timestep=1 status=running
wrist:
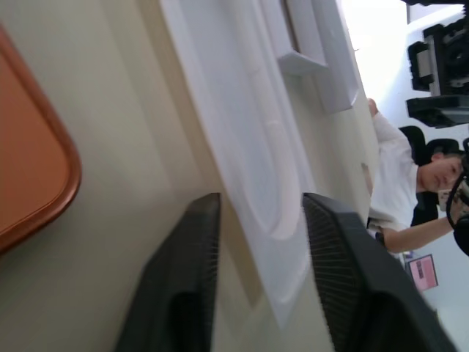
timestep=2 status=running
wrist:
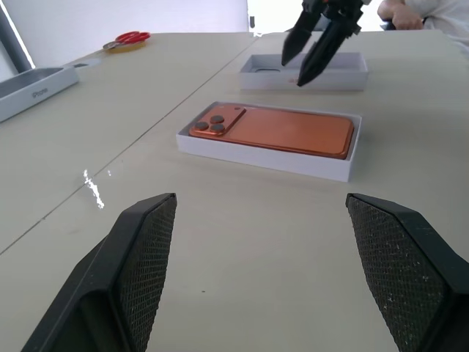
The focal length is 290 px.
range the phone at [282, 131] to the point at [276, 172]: 0.047 meters
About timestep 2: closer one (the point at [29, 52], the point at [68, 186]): the point at [68, 186]
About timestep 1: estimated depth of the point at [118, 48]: 0.090 meters
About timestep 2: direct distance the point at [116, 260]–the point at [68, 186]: 0.267 meters
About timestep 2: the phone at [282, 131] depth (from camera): 0.289 meters
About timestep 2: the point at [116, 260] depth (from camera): 0.062 meters
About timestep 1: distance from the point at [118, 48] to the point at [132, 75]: 0.009 meters
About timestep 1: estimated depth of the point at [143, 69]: 0.099 meters
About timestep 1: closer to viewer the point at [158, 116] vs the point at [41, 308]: the point at [41, 308]
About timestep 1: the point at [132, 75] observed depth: 0.092 meters
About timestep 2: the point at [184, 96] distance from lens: 0.442 meters
